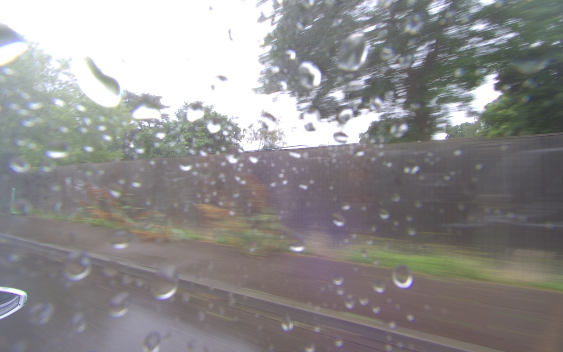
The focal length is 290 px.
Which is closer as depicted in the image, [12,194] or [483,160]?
[483,160]

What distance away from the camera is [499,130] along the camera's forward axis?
3275cm

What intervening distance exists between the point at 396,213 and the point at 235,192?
12.1 feet

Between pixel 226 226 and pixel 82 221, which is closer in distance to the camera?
pixel 226 226

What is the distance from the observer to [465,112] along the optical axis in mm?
14528

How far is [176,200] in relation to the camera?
26.3ft

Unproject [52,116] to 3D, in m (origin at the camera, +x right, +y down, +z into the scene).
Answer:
(-10.25, -2.81, 12.87)

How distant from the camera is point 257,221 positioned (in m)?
6.54

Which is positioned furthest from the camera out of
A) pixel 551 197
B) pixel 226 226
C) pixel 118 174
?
pixel 118 174

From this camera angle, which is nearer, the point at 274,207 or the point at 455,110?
the point at 274,207

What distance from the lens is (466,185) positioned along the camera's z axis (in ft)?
14.5

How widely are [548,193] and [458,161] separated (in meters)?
1.17

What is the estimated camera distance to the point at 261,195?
607 cm

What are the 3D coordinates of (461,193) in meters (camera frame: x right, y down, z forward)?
(2.79, 0.18, 4.48)

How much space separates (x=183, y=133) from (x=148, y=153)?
818 cm

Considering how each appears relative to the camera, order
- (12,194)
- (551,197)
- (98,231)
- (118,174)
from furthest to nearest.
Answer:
(12,194), (118,174), (98,231), (551,197)

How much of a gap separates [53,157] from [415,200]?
1447cm

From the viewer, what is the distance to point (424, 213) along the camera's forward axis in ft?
15.6

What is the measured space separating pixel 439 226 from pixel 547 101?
19181 mm

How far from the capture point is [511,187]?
419 cm

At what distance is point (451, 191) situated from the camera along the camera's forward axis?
4.55 metres

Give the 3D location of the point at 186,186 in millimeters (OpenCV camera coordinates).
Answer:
(-2589, 137, 7830)

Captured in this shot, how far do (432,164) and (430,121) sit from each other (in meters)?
9.53
